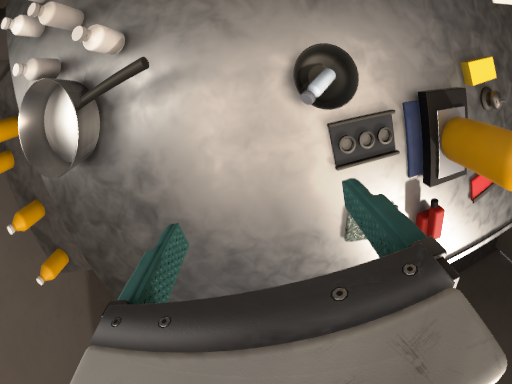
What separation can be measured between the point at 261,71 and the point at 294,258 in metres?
0.436

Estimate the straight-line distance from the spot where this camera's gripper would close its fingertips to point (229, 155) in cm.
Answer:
33.1

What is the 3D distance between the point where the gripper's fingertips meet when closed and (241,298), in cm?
9.1

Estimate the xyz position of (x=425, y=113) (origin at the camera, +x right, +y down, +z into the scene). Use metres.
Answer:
(0.360, -0.167, 0.390)

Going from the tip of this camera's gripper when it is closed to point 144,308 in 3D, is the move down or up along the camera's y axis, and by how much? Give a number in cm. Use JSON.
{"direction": "down", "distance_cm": 2.3}

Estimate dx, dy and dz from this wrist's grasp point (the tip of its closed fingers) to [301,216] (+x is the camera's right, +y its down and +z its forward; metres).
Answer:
(0.099, 0.040, 0.369)

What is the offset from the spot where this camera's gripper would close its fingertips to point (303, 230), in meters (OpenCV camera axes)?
(0.108, 0.074, 0.384)

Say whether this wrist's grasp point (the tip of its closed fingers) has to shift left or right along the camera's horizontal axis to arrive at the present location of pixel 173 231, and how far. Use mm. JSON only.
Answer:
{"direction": "left", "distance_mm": 56}

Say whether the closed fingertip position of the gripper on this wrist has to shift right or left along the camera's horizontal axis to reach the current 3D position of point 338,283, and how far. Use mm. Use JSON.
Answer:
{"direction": "right", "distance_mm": 19}

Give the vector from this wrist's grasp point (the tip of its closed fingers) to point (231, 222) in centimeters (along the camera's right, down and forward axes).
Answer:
(-5.9, 5.3, 37.4)

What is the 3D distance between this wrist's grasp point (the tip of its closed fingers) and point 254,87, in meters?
0.336

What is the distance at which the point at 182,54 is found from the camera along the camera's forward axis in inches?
15.09

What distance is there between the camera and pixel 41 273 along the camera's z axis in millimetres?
789

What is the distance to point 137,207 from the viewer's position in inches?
20.14

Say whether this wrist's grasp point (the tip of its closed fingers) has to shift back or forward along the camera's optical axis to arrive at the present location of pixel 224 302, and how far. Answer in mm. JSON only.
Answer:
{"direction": "back", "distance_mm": 90}

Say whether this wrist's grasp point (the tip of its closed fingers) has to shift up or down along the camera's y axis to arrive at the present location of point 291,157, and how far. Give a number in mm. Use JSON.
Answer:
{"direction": "up", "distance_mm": 85}

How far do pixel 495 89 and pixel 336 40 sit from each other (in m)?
0.533

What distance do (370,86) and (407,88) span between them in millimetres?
97

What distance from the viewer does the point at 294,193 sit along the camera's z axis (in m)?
0.499

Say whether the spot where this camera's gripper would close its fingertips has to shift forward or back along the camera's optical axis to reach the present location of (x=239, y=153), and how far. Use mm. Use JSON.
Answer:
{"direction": "forward", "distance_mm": 312}
